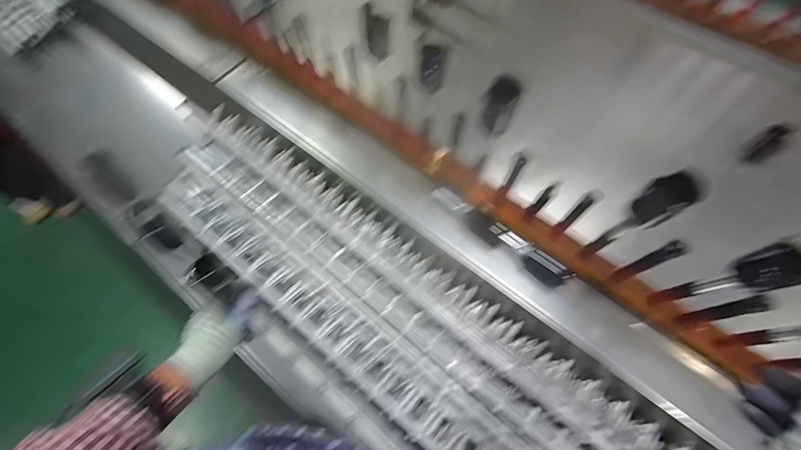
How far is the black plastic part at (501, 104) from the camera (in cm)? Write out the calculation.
Endpoints: (514, 76), (488, 133)
Physical size ≈ 7.6 cm
Size in the image = √((514 − 488)² + (133 − 76)²) = 63 px
Focal length ≈ 370 px
Depth = focal length × physical size ÷ size in the image = 370 × 7.6 ÷ 63 = 44.6 cm
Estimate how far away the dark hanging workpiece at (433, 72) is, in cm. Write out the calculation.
Endpoints: (435, 44), (428, 94)
Physical size ≈ 6.7 cm
Size in the image = √((435 − 428)² + (94 − 44)²) = 50 px
Depth = focal length × physical size ÷ size in the image = 370 × 6.7 ÷ 50 = 49.6 cm
